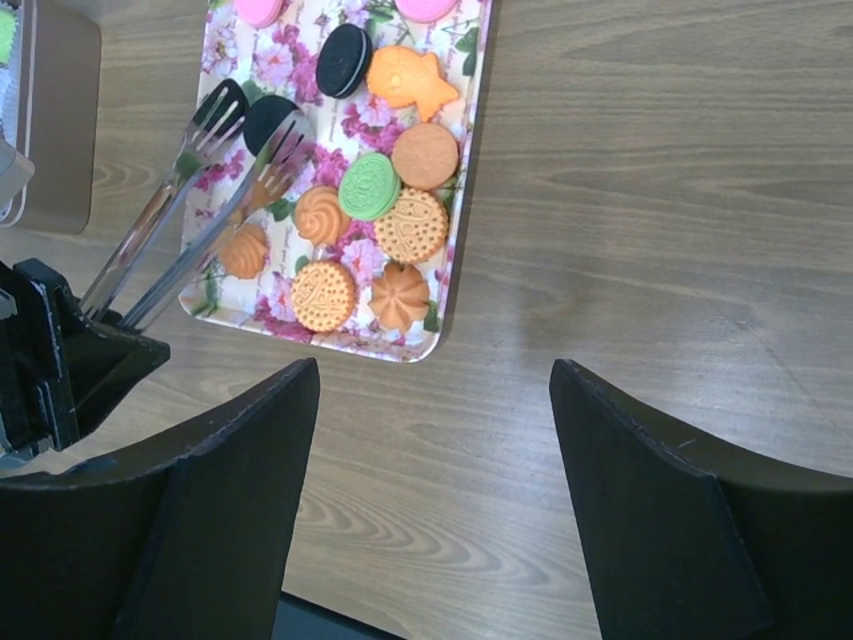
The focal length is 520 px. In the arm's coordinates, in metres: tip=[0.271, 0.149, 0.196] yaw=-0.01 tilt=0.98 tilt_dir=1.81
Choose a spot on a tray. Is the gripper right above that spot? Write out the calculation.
Tray: at (400, 350)
Going straight down, the gripper lands at: (536, 363)
Gap right in the picture ≈ -0.086 m
Gap up in the picture ≈ 0.009 m
Picture right, in the arm's axes = (cos(yaw), sin(yaw)) = (cos(-0.01), sin(-0.01)) = (1.000, -0.010)
Picture up, in the arm's axes = (-sin(yaw), cos(yaw)) = (0.010, 1.000)
Move = gap right × picture right + gap up × picture up = -0.086 × (1.000, -0.010) + 0.009 × (0.010, 1.000) = (-0.086, 0.010) m
Target = tip + move = (0.271, 0.149) + (-0.086, 0.010) = (0.185, 0.159) m
Length of the move = √((-0.086)² + 0.010²) = 0.087 m
Lined up (within 0.02 m)? 0.087 ≥ 0.02, so no
